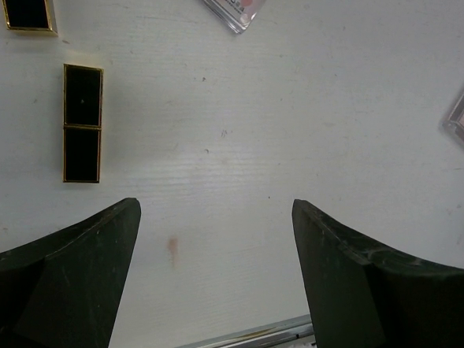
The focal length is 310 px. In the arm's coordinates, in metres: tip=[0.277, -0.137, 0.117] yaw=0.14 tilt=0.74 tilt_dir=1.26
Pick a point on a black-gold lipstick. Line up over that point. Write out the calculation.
Black-gold lipstick: at (83, 124)
Where the gripper would land: (171, 164)
Error right in the image ~ -0.060 m
Error up in the image ~ 0.036 m
Image right, in the arm's axes = (cos(yaw), sin(yaw)) = (cos(0.14), sin(0.14)) = (0.990, 0.140)
Image up, in the arm's axes = (-sin(yaw), cos(yaw)) = (-0.140, 0.990)
Move = error right * image right + error up * image up = -0.060 * (0.990, 0.140) + 0.036 * (-0.140, 0.990) = (-0.064, 0.027) m
Target = tip + move = (0.277, -0.137) + (-0.064, 0.027) = (0.213, -0.110) m
Length of the move = sqrt((-0.064)**2 + 0.027**2) = 0.069 m
Lined up already (within 0.02 m)? 0.069 >= 0.02, so no
